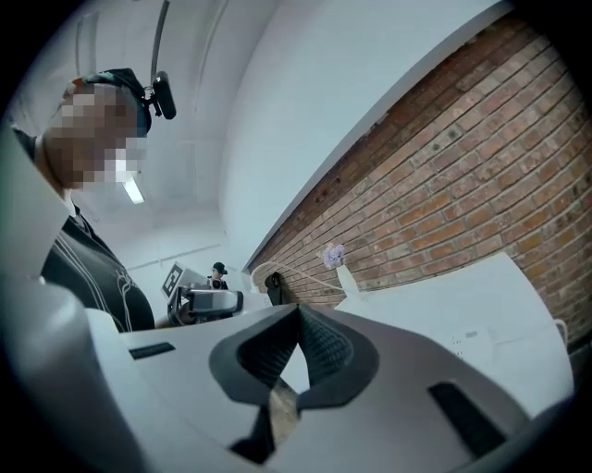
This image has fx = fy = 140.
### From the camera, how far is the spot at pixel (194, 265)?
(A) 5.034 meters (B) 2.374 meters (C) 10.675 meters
(B)

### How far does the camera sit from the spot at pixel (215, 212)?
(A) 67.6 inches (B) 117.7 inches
(B)

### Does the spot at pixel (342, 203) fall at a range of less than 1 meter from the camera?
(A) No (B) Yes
(B)

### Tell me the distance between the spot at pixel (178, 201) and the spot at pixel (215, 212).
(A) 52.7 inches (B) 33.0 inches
(B)

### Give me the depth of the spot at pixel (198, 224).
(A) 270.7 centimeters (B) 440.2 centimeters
(A)

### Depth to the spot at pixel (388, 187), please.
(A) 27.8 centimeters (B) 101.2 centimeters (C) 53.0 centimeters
(C)

